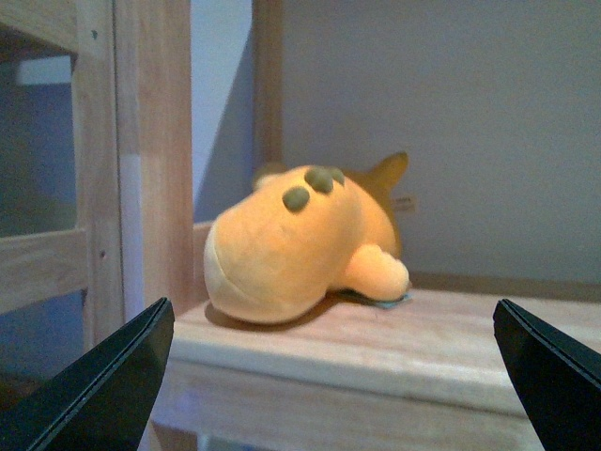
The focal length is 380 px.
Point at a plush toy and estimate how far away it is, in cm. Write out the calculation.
Position in the image: (314, 232)
Endpoints: (300, 167), (315, 304)
Span in pixels = sqrt((315 - 300)^2 + (304 - 167)^2) = 138 px
Actual span ≈ 10.9 cm
Depth = focal length * actual span / span in pixels = 380 * 10.9 / 138 = 30.0 cm
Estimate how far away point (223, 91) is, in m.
0.57
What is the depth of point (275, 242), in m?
0.27
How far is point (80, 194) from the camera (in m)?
0.55
